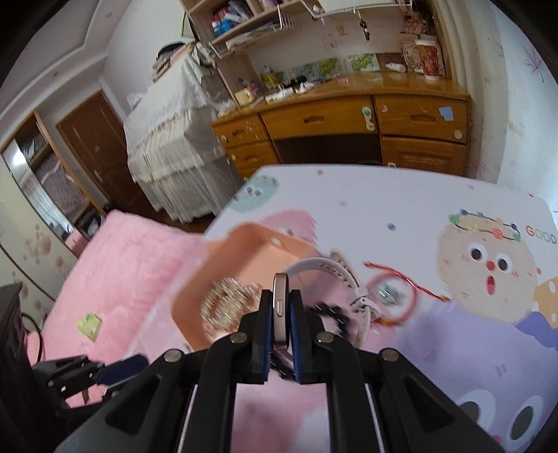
Identify whichever of the spot at (125, 102) and the spot at (252, 112) lies farther from the camera. Return JSON.
Answer:
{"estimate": "spot at (125, 102)"}
Identify whichever of the spot at (145, 108) and the spot at (309, 359) lies farther from the camera. Return JSON.
Answer:
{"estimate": "spot at (145, 108)"}
Identify whichever of the spot at (162, 226) and the spot at (113, 242) lies farther from the camera. Return JSON.
Answer:
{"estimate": "spot at (113, 242)"}
what depth is the spot at (225, 70) at
(Unit: centimetres) Return JSON.
Answer:
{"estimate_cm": 94.1}
